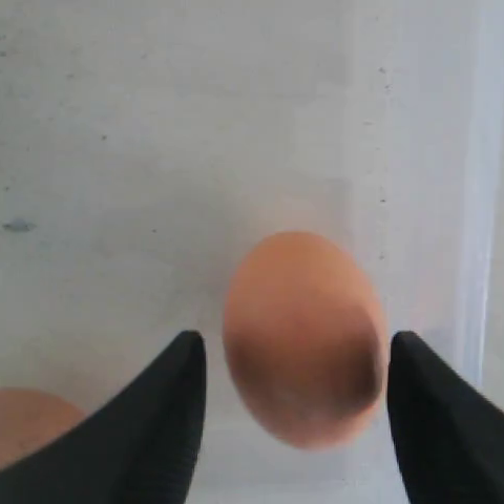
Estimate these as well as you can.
**Determine the vertical component, in the gripper camera image, of the brown egg located at column 302, row 399's offset from the gripper's pointing line.**
down by 0.2 inches

**depth of the brown egg located at column 302, row 399**
~4.6 inches

